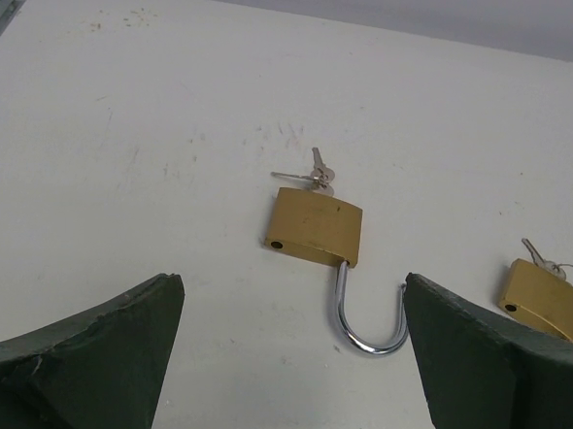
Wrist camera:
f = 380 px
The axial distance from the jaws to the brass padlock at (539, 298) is 61 mm.
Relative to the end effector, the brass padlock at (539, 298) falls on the right.
